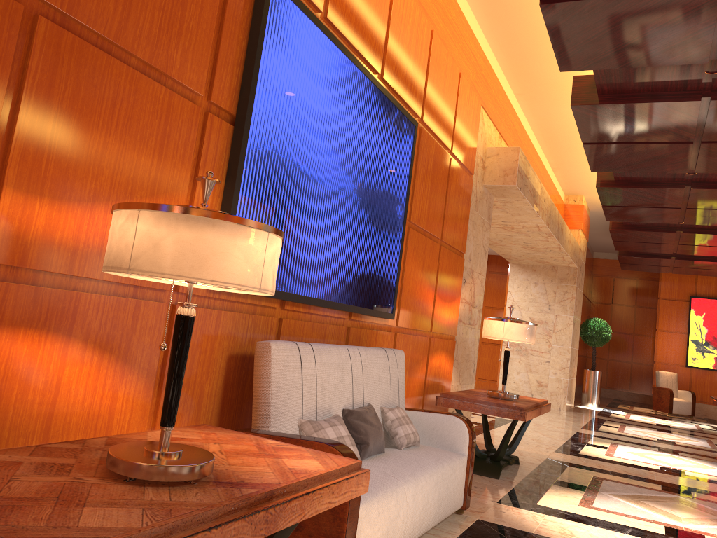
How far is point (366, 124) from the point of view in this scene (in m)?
3.80

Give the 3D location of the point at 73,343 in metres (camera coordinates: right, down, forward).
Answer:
(-0.93, 0.33, 2.04)

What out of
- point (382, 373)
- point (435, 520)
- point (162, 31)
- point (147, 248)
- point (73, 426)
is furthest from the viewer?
point (382, 373)

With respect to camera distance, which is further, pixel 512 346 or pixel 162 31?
pixel 512 346

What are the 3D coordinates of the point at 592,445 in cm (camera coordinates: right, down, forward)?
(287, 246, 760)

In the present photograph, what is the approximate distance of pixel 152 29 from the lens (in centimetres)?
227

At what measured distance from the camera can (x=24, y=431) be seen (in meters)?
1.89

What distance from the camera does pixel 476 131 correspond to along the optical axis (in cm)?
619

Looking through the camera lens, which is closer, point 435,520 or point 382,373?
point 435,520

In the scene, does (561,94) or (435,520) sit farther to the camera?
(561,94)

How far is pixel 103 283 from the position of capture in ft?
7.08

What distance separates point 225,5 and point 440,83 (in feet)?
9.19

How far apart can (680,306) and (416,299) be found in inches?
508

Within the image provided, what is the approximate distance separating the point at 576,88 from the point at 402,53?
2.11 m

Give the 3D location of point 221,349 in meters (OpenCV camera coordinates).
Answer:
(-0.60, 0.46, 2.74)

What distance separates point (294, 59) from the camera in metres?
3.03

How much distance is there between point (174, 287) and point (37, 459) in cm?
97

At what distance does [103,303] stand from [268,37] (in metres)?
1.42

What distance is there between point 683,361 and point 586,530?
1311 centimetres

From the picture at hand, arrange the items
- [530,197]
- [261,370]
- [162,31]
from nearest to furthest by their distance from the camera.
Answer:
1. [162,31]
2. [261,370]
3. [530,197]

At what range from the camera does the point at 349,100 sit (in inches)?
141

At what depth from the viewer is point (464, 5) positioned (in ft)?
18.9

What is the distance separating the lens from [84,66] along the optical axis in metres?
2.01
